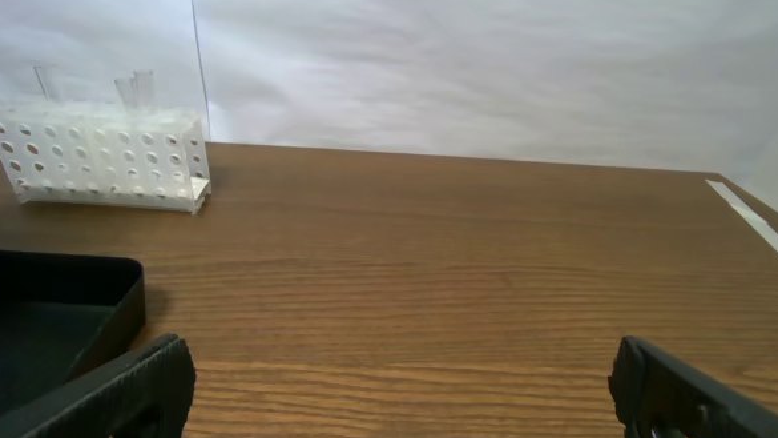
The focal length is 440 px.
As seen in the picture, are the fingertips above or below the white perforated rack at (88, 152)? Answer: below
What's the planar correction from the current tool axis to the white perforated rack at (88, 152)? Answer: left: 30.6 centimetres and down: 5.9 centimetres
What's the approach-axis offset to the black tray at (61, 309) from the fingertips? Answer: around 18.4 centimetres
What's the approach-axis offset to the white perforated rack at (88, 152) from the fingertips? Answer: around 32.1 centimetres
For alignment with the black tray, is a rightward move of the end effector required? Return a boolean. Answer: false
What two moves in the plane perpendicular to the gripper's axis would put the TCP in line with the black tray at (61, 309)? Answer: left: 26.3 centimetres and down: 13.8 centimetres
